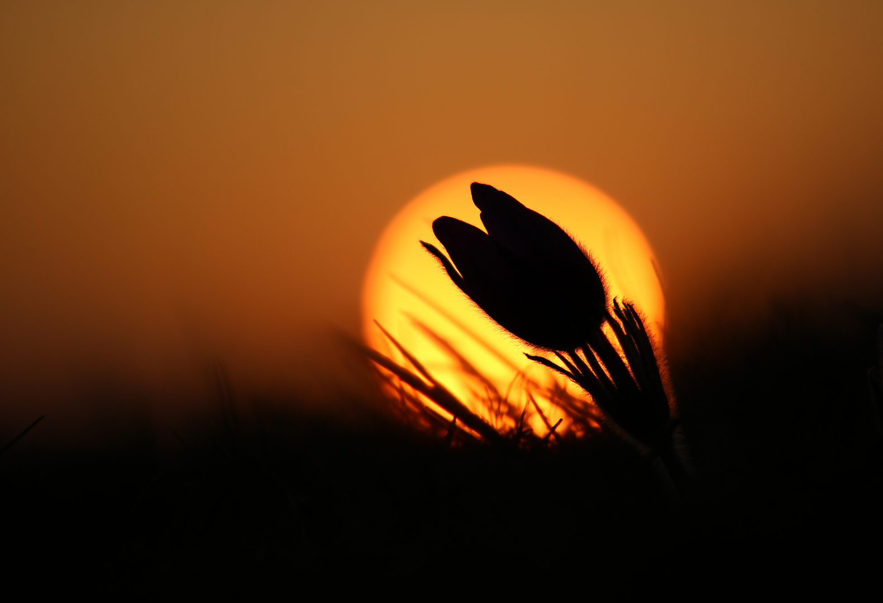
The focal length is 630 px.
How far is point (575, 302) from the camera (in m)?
0.139
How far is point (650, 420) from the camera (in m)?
0.131
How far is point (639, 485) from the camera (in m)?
0.126
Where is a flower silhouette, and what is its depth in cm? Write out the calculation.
Pixel: (561, 312)
Opposite edges: (473, 183), (685, 482)
Apparent span = √((685 - 473)² + (482 - 183)²) = 367 px
Real span ≈ 8.0 cm
Distance = focal length × real span / apparent span = 630 × 8.0 / 367 = 13.7 cm
